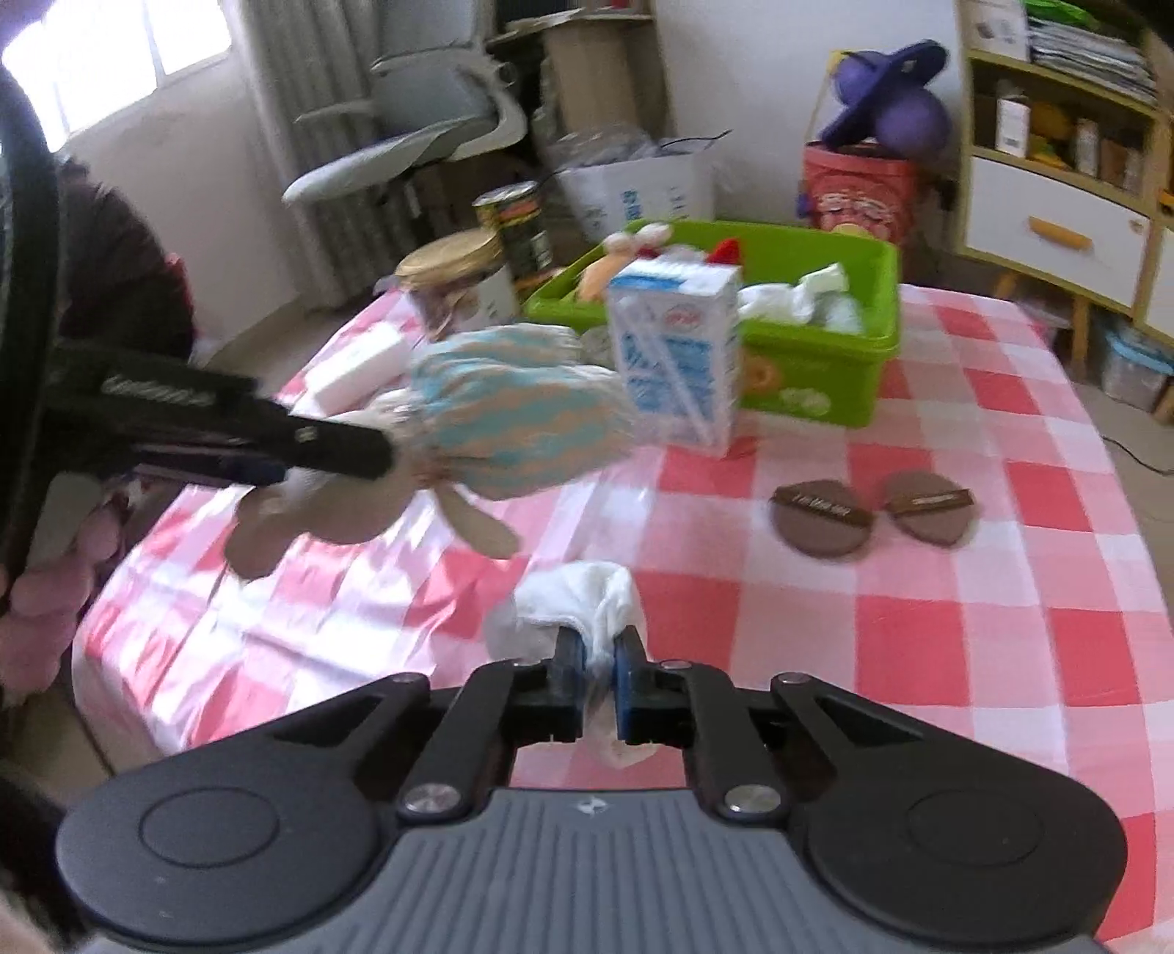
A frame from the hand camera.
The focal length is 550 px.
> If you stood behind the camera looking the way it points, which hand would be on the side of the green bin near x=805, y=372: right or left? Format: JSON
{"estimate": "right"}
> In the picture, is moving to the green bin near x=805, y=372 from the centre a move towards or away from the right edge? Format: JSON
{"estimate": "towards"}
